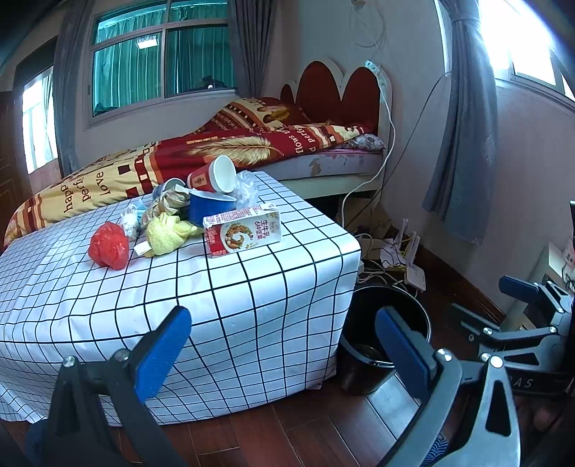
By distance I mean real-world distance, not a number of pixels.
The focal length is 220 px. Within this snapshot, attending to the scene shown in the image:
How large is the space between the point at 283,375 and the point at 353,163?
92.9 centimetres

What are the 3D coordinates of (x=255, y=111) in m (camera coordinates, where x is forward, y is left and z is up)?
(1.414, 0.192, 0.992)

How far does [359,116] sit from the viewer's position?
105.4 centimetres

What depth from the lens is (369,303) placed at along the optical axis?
1.806 ft

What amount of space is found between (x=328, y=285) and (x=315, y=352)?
160 mm

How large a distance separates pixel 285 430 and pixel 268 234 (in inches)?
19.65

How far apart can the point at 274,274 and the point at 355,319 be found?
0.407m

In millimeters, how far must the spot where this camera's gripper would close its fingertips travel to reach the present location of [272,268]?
155

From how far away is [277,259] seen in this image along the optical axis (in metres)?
0.300

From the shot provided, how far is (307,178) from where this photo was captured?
2.983 ft

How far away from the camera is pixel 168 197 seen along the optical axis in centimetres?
32.9

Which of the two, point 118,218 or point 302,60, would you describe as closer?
point 118,218

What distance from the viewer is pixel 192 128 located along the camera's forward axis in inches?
70.87

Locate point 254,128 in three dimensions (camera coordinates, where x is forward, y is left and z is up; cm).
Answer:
(113.5, 15.1, 67.1)

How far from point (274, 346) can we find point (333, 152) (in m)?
0.834

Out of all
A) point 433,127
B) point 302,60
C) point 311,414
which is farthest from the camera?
point 302,60

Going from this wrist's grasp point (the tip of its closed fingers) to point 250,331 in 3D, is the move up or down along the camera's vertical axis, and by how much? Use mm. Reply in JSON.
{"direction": "down", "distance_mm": 86}

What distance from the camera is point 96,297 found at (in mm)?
230

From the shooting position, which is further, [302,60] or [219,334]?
[302,60]

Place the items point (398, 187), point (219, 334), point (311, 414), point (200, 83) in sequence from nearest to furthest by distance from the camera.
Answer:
1. point (219, 334)
2. point (311, 414)
3. point (398, 187)
4. point (200, 83)

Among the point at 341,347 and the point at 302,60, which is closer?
the point at 341,347

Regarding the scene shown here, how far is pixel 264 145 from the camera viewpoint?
76.7 cm

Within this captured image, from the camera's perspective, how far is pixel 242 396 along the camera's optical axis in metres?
0.389

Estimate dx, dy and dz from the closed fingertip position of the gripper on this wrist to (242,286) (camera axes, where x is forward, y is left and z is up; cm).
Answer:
(13.5, 4.8, -1.6)

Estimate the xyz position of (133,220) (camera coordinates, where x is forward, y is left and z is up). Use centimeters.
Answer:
(36.3, 29.2, 5.0)

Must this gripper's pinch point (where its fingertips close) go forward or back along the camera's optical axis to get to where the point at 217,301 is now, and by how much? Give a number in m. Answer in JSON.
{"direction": "forward", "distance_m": 0.123}

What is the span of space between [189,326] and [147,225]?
296mm
